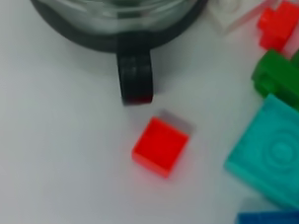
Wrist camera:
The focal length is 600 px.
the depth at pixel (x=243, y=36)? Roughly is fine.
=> Approximately 241 mm.
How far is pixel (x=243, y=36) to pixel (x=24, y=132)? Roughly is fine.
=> I get 93 mm.
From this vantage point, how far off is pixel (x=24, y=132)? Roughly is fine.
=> About 225 mm from the camera.
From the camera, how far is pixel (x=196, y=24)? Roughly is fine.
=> That's 242 mm.
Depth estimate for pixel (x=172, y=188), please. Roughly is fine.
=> I'd estimate 220 mm.
